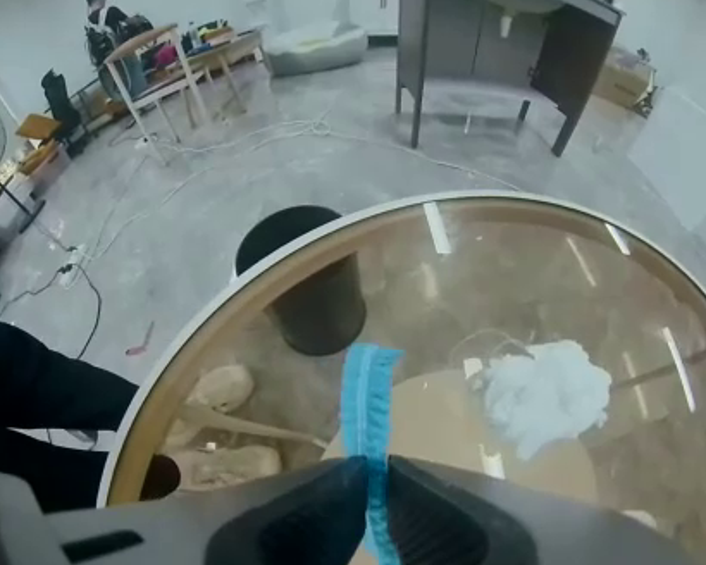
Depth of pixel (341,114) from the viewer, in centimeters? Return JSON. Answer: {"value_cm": 129.8}
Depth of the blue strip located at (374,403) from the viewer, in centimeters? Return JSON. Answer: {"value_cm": 10.4}
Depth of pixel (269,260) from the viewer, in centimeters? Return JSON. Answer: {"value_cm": 16.5}
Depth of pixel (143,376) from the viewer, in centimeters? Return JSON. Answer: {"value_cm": 58.9}
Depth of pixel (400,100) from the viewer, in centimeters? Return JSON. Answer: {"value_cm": 120.6}
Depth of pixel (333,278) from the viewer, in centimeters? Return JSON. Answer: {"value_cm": 41.8}
